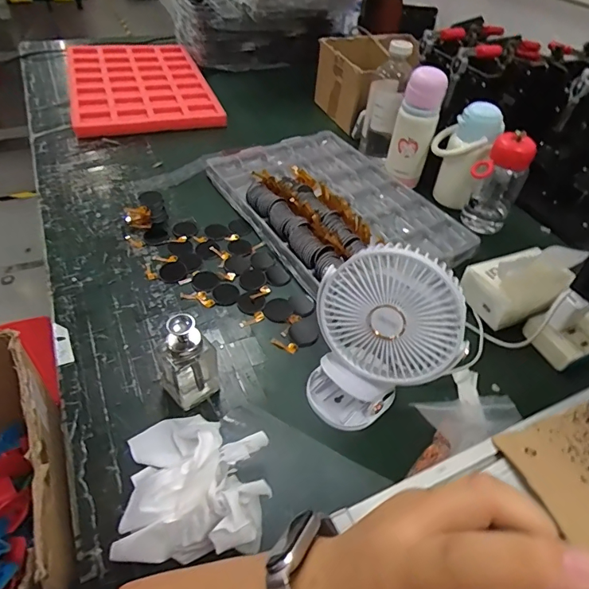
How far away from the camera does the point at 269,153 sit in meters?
0.953

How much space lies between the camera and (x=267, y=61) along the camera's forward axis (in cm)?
140.4

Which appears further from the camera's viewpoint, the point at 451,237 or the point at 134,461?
the point at 451,237

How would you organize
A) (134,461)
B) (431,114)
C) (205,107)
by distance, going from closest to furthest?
(134,461) → (431,114) → (205,107)

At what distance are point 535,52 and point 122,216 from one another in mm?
896

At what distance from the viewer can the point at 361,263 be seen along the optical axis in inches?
18.12

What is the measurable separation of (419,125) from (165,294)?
0.545m

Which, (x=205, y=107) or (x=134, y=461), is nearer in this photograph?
(x=134, y=461)

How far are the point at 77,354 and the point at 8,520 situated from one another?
0.202m

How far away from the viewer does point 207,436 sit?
0.424 m

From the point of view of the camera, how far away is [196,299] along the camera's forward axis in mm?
653

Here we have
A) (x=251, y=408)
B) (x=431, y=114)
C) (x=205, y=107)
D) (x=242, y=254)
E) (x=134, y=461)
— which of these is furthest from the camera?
(x=205, y=107)

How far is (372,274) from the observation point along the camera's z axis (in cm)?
45.8

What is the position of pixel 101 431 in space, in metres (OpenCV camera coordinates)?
(-0.217, 0.154, 0.499)

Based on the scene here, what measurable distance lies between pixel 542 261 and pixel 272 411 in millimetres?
408

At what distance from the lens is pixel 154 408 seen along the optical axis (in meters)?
0.521

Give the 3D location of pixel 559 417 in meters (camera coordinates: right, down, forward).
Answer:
(0.223, 0.103, 0.373)

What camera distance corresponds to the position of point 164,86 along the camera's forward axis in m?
1.200

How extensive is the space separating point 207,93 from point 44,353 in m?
0.755

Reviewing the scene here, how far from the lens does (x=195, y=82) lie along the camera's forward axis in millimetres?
1226

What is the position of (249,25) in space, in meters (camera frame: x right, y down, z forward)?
(-0.128, -0.764, 1.258)

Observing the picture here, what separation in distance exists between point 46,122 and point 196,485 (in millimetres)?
1120

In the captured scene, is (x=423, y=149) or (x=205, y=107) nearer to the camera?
(x=423, y=149)
